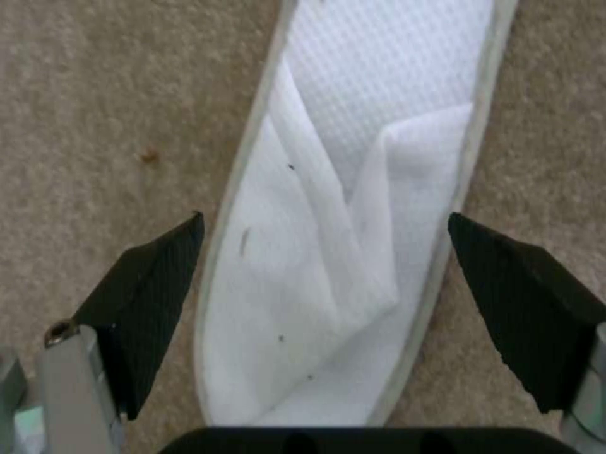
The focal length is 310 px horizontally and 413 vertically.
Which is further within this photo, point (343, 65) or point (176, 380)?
point (176, 380)

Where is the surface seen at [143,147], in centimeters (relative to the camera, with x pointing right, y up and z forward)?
(-9.6, 3.6, 18.3)

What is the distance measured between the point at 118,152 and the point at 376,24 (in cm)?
15.9

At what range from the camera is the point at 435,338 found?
0.159 m

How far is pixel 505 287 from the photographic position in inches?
3.70

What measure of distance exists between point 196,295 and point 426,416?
14.2 cm

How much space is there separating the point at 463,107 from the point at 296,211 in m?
0.084

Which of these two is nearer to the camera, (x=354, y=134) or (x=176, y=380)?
(x=354, y=134)

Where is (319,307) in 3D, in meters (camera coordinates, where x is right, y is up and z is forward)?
(0.008, -0.031, 0.161)

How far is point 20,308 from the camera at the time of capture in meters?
0.227

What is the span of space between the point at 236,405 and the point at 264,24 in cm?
16.7

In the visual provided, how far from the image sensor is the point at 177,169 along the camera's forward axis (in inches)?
7.13

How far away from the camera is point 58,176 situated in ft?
0.651

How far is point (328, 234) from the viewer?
0.152 m

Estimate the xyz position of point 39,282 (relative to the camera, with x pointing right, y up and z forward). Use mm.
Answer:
(-190, -29, 218)

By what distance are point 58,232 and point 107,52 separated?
0.329 feet

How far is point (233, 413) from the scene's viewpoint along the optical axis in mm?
193

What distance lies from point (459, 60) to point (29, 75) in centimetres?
24.5

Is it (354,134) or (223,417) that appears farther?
(223,417)

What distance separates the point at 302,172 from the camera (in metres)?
0.153

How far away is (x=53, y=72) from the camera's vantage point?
185 mm
